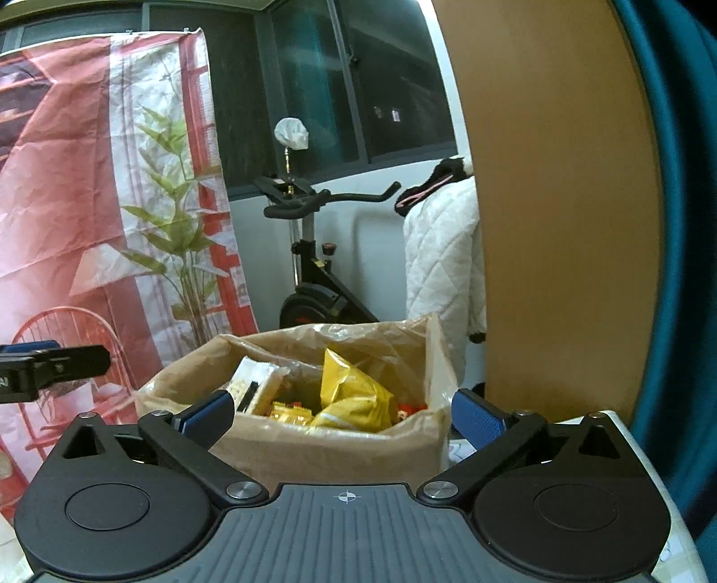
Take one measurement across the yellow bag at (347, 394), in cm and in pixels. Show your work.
Real size ≈ 8.4 cm
Edges: (320, 388), (398, 406)
Size in the image = √((398 - 320)² + (406 - 388)²) = 80 px
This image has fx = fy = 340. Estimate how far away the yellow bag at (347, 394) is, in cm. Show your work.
Depth = focal length · real size / size in the image = 340 · 8.4 / 80 = 35.7 cm
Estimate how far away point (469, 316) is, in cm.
77.0
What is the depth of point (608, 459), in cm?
5.4
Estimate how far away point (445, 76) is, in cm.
99.5
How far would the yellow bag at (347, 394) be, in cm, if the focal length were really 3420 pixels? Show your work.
Depth = focal length · real size / size in the image = 3420 · 8.4 / 80 = 359.1 cm
